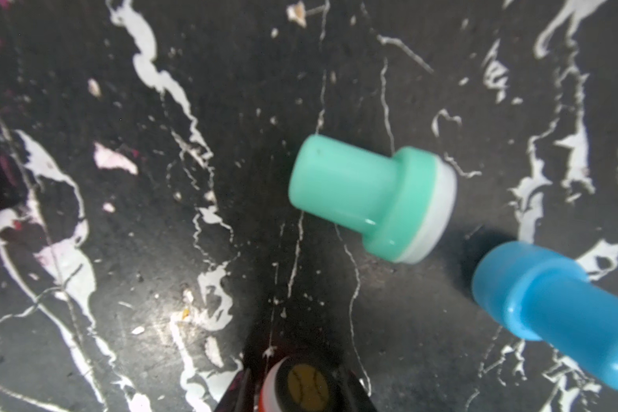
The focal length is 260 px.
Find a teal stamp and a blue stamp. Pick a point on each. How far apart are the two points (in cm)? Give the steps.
Teal stamp: at (368, 196), depth ≈ 6.0 cm
Blue stamp: at (577, 319), depth ≈ 6.5 cm
Offset across the image ≈ 6.0 cm
Depth offset = 6.5 - 6.0 = 0.5 cm
Distance = √(offset across the image² + depth offset²) = √(6.0² + 0.5²) = 6.0 cm
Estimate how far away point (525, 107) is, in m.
0.077
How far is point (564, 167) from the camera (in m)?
0.083
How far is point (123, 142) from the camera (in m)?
0.071
